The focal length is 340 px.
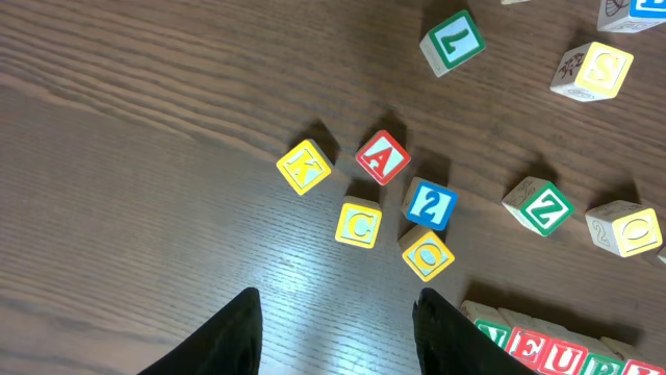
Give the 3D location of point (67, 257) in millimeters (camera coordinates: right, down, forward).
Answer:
(-240, 62, 299)

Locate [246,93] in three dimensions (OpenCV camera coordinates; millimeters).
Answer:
(-71, -75, 269)

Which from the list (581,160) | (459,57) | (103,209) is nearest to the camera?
(459,57)

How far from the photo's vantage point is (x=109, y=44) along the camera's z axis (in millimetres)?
268

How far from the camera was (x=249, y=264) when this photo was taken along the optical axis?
0.955 feet

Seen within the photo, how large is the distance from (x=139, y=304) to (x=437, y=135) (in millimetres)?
298

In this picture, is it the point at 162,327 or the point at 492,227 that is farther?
the point at 162,327

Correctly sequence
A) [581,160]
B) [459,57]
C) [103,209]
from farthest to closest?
1. [103,209]
2. [581,160]
3. [459,57]

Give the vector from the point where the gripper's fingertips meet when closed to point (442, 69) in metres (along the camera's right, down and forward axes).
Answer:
(0.076, -0.117, 0.142)

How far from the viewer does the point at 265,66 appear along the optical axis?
0.869 ft

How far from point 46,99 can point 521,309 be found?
43.6 centimetres

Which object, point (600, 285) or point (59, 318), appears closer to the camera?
point (600, 285)

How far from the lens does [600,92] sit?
228mm

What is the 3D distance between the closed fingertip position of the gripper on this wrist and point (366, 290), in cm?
20.4

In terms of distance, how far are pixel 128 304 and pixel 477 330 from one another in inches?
12.94

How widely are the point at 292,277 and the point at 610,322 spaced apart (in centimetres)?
27.2

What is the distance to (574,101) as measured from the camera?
25.8 centimetres

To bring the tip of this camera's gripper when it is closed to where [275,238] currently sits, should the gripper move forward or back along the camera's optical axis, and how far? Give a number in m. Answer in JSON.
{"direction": "forward", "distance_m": 0.191}

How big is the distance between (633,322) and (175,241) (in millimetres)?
396

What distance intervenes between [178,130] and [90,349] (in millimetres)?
225

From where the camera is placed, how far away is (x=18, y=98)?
10.96 inches

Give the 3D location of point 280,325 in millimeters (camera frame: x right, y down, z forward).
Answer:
(-49, 122, 299)

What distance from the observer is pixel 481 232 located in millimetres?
277

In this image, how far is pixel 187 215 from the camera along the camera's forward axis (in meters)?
0.287

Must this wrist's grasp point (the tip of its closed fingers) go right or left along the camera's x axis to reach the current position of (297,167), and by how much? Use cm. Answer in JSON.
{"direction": "left", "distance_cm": 2.7}

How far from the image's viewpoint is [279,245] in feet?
0.942
